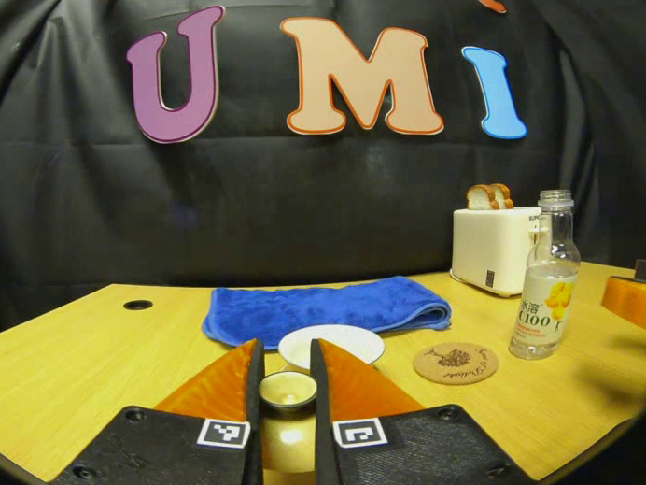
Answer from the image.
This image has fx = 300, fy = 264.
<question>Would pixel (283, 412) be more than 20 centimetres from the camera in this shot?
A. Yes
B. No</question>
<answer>B</answer>
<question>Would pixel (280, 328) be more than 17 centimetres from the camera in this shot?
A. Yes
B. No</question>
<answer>A</answer>
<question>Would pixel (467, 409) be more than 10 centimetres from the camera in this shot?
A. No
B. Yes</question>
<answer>B</answer>
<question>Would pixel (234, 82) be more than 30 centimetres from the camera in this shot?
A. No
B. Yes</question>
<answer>B</answer>
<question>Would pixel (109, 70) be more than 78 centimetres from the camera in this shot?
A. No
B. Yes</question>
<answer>A</answer>
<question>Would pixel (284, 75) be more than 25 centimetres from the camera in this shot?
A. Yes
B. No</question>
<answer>A</answer>
